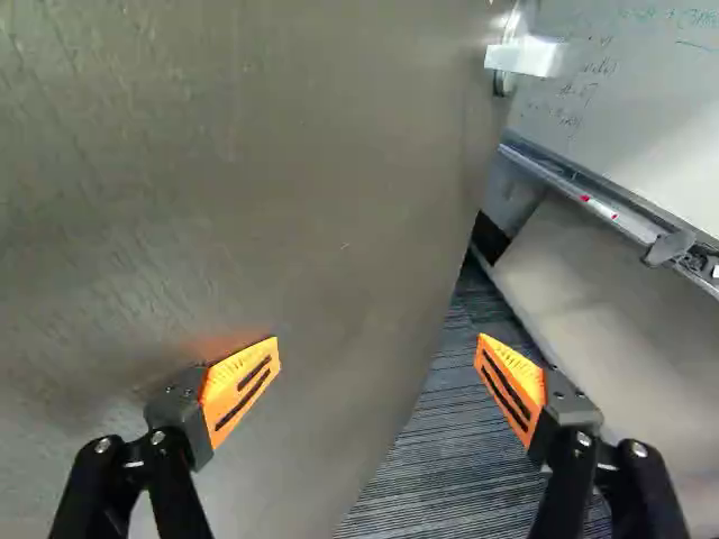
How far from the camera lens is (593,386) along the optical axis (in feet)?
3.11

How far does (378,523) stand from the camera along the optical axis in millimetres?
726

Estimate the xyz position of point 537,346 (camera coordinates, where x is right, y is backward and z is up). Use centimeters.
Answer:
(74.5, -117.6, -29.1)

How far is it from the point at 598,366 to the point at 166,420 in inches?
49.46

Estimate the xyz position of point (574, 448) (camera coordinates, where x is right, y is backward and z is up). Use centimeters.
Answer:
(7.8, -9.9, -6.4)

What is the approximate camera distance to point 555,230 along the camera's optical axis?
1157 millimetres

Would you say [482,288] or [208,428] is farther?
[482,288]

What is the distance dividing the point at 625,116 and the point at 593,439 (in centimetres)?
94.4

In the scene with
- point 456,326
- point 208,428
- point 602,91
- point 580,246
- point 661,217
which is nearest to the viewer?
point 208,428

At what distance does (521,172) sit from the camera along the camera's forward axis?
1.49 m

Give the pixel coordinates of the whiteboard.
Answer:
(629,111)

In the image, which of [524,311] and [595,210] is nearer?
[595,210]

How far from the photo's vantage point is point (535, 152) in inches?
39.56

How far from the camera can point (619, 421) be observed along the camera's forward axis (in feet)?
2.80

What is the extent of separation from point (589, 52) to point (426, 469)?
4.400 ft

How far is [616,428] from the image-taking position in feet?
2.82

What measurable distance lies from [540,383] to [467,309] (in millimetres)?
1280

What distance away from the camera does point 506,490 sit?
2.580ft
